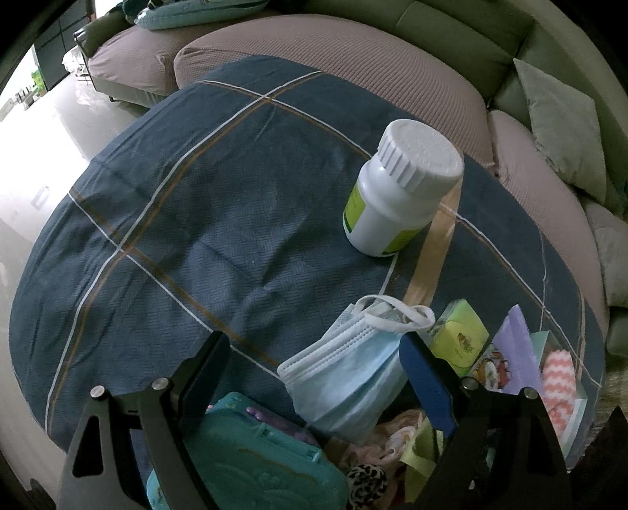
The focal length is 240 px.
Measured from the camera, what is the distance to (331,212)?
0.628ft

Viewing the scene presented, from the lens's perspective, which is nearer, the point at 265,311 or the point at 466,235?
the point at 265,311

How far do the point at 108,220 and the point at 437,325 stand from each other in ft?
0.956

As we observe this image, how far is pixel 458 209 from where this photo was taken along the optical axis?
0.719 ft

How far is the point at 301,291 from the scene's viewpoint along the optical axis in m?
0.170

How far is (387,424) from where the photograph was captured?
0.468ft

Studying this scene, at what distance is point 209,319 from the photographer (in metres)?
0.151

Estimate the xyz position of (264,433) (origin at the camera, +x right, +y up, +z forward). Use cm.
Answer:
(-1.9, -6.4, 7.8)

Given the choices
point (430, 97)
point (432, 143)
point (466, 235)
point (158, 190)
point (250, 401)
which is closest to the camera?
point (432, 143)

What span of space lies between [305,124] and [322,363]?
0.717 feet

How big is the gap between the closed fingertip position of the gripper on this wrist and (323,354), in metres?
0.018

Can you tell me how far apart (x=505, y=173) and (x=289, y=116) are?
16.47 inches

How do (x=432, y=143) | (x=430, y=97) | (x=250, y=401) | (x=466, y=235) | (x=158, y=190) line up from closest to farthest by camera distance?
(x=432, y=143) < (x=250, y=401) < (x=158, y=190) < (x=466, y=235) < (x=430, y=97)

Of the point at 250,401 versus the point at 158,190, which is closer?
the point at 250,401

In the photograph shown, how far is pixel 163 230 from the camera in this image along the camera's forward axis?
16.2cm

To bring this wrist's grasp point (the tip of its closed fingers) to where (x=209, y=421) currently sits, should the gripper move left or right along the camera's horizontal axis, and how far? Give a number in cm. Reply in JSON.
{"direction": "left", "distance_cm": 4.0}

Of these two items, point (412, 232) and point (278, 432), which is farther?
point (412, 232)

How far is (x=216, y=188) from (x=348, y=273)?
0.126 m

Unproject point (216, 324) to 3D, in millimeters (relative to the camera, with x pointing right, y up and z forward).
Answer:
(-65, -37, 151)

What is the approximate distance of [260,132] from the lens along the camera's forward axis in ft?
0.650

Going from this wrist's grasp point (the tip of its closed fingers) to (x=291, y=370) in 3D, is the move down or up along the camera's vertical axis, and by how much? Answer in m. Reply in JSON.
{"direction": "down", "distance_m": 0.023}

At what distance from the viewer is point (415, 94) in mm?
310

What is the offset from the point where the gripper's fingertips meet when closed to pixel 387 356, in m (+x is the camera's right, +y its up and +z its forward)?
(0.045, -0.017, 0.002)

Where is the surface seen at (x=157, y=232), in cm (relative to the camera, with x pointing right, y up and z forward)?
(-12.3, 3.0, 16.1)

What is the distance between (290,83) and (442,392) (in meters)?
0.337

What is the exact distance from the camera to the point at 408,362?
0.329ft

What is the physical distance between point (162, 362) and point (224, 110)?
242 mm
